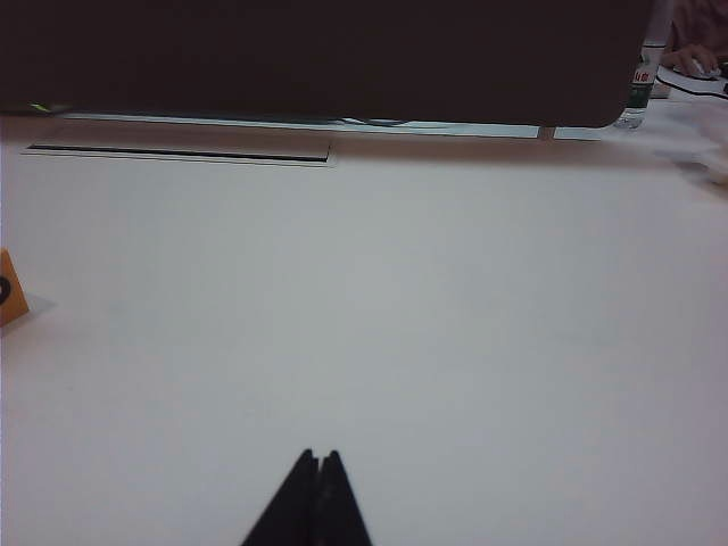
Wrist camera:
the yellow block near <9, 288> left-right offset:
Left 23.8 cm
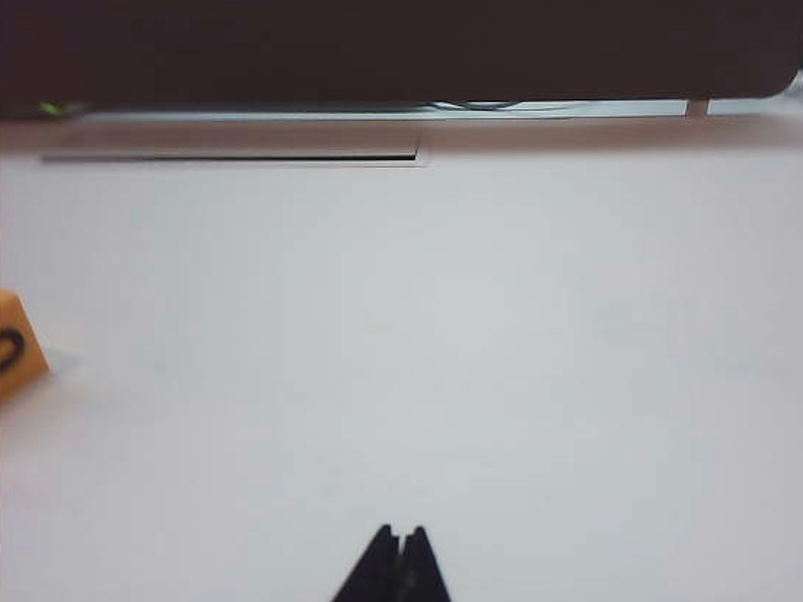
the yellow block near <10, 353> left-right offset:
Left 23.5 cm
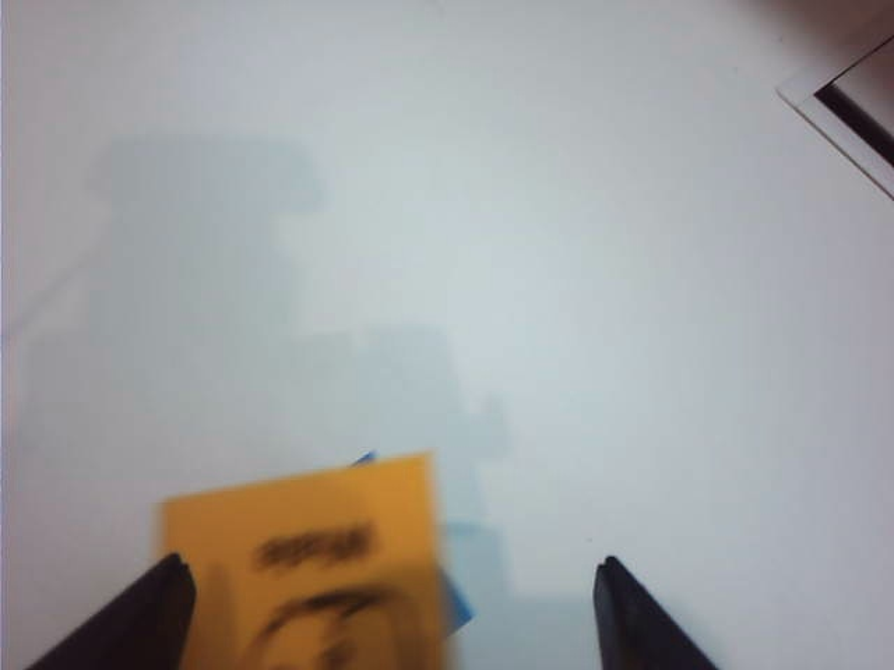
the orange block near <314, 566> left-right offset:
Left 1.7 cm
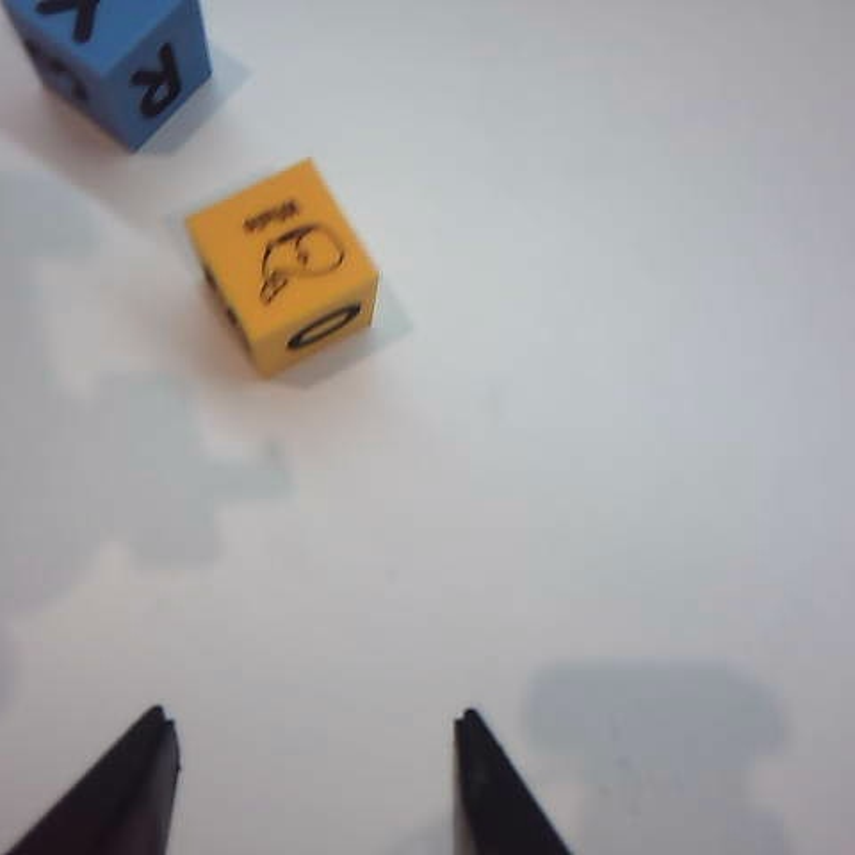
the blue block near <120, 61> left-right offset:
Left 9.4 cm
